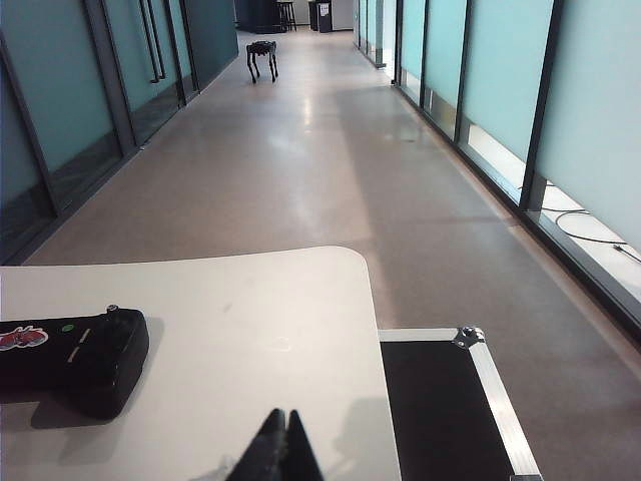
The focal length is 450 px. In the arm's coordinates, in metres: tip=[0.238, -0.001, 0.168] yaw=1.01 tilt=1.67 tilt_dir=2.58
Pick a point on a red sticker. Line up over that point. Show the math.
Red sticker: pixel (30, 336)
Where the gripper would land: below the picture
Error right in the picture ≈ -0.277 m
Error up in the picture ≈ 0.262 m
Picture right, in the arm's axes = (cos(yaw), sin(yaw)) = (cos(1.01), sin(1.01)) = (0.532, 0.847)
Picture up, in the arm's axes = (-sin(yaw), cos(yaw)) = (-0.847, 0.532)
Move = error right · picture right + error up · picture up = -0.277 · (0.532, 0.847) + 0.262 · (-0.847, 0.532) = (-0.369, -0.095) m
Goal = tip + move = (0.238, -0.001) + (-0.369, -0.095) = (-0.131, -0.096) m
Distance to move = √((-0.369)² + (-0.095)²) = 0.381 m
Lined up before moving (within 0.02 m)? 0.381 ≥ 0.02, so no
